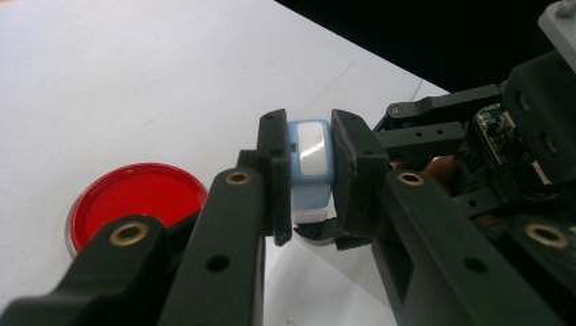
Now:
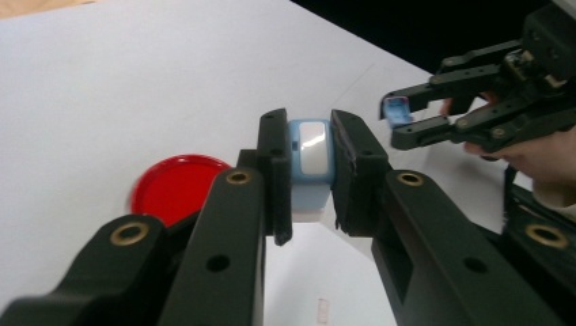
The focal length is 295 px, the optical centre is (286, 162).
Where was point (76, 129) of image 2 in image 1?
[16, 136]
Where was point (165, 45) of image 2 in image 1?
[128, 43]
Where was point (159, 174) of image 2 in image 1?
[108, 186]
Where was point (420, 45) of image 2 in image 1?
[403, 44]
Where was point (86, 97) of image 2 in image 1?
[31, 99]
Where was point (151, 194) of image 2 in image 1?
[96, 209]
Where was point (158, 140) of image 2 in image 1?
[112, 147]
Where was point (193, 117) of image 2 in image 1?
[155, 121]
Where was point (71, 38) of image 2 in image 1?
[19, 34]
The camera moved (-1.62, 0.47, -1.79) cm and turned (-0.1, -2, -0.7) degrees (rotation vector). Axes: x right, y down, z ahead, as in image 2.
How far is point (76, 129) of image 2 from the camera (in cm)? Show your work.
In image 1: (16, 136)
Lens distortion: small
Corrected for the turn = (16, 136) rotated by (0.1, 2, 0.7) degrees = (35, 133)
Parallax in x = 35 - 76 = -41 px
Pixels from centre = 35 - 286 = -251 px
Depth = (focal length * move right - pixels from centre * move ahead) / parallax = (295 * (-1.62) - (-251) * (-1.79)) / (-41) = (-477.9 - 449.29) / (-41) = -927.19 / (-41) = 22.6 cm
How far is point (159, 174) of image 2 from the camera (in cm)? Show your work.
In image 1: (108, 186)
Lens distortion: small
Corrected for the turn = (108, 186) rotated by (0.1, 2, 0.7) degrees = (122, 183)
Parallax in x = 122 - 159 = -37 px
Pixels from centre = 122 - 286 = -164 px
Depth = (focal length * move right - pixels from centre * move ahead) / parallax = (295 * (-1.62) - (-164) * (-1.79)) / (-37) = (-477.9 - 293.56) / (-37) = -771.46 / (-37) = 20.9 cm
